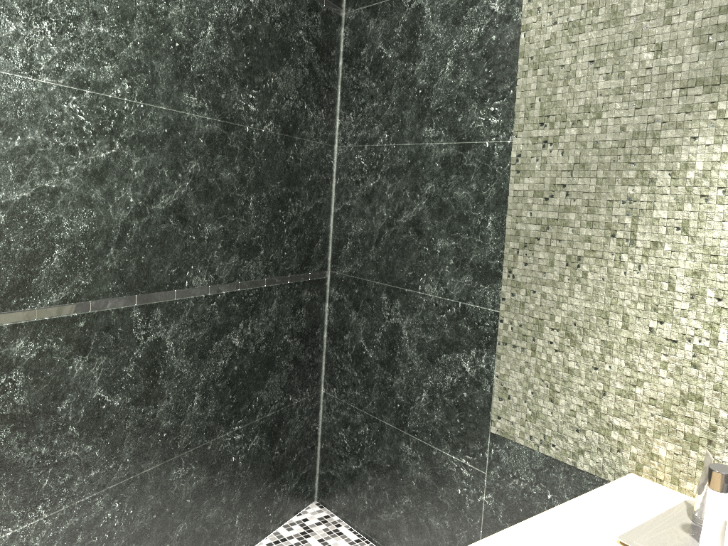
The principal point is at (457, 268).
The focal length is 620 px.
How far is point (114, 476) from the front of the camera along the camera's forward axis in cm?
180

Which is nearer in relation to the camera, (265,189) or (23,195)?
(23,195)

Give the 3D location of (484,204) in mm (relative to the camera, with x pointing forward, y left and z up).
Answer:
(2069, -91, 213)

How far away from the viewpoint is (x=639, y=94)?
5.39 feet

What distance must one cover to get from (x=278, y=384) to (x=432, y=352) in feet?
2.28

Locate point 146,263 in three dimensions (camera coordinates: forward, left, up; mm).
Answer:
(1824, 911, 15)

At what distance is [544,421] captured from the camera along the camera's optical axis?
189 cm

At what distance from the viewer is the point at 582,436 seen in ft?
5.88

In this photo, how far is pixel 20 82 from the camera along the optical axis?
143cm

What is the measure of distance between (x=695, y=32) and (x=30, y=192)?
1.65 meters

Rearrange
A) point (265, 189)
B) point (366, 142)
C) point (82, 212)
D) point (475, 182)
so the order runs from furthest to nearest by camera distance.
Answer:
point (366, 142) → point (265, 189) → point (475, 182) → point (82, 212)

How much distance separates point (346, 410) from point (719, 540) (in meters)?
1.73

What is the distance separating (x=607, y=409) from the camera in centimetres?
173

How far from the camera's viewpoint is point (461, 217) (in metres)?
2.15

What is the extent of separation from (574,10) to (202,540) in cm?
214

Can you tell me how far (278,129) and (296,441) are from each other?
1.32 meters

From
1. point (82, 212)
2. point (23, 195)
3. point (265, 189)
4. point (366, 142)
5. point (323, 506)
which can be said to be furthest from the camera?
point (323, 506)

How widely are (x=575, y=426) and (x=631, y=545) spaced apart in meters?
0.54

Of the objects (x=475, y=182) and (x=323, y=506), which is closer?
(x=475, y=182)

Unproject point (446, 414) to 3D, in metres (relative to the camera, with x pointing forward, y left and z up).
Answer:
(2.22, 0.04, -0.52)

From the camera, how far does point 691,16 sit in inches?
60.6

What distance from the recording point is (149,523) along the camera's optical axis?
194cm

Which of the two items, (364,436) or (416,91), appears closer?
(416,91)
